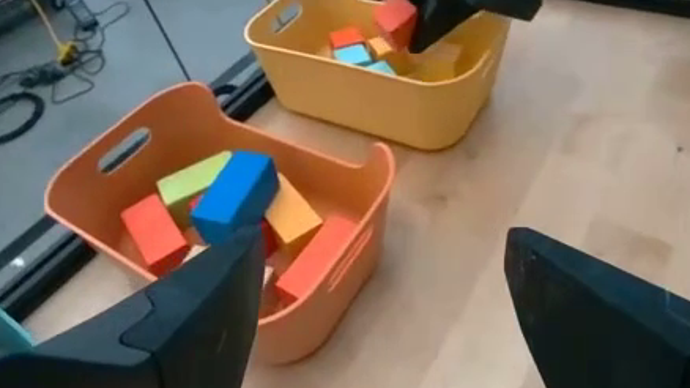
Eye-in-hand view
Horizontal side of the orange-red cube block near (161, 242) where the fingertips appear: right
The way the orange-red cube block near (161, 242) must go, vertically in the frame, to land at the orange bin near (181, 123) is up.
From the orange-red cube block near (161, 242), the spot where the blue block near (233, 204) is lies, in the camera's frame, 5 cm to the right, 3 cm up and 3 cm back.
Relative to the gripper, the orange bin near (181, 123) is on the left.
